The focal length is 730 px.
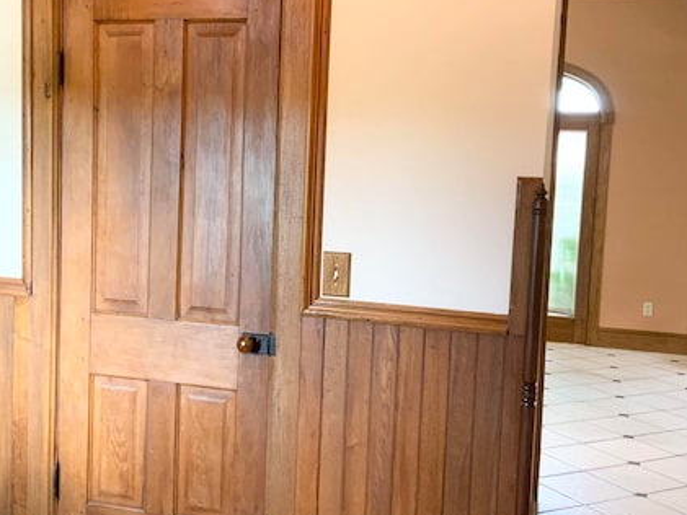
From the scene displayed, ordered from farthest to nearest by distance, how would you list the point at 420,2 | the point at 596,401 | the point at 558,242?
the point at 558,242
the point at 596,401
the point at 420,2

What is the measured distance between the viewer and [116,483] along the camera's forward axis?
248 cm

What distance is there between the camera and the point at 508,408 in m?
2.13

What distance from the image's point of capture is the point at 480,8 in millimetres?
2074

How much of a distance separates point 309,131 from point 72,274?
965 mm

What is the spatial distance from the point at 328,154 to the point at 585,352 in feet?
16.7

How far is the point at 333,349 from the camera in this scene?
2.25 metres

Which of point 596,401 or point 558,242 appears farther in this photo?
point 558,242

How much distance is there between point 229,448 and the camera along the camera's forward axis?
238cm

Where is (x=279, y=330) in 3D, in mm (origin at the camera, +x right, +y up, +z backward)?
(-200, -226, -2282)

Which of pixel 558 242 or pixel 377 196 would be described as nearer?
pixel 377 196

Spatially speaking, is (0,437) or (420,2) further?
(0,437)

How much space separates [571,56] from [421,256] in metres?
5.20

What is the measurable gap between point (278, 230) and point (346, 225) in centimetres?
21

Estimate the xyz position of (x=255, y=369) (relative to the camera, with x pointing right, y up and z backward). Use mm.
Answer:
(-281, -355, -2324)

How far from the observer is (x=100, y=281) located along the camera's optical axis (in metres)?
2.45

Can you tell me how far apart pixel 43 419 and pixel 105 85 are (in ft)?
3.83

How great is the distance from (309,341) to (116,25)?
47.4 inches

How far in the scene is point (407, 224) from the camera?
218 cm

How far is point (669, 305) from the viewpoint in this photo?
6.70 metres

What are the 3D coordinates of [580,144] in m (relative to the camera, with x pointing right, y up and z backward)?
(2.19, 1.05, -6.90)

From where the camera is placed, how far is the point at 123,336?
7.99ft

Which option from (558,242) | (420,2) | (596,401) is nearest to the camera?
(420,2)
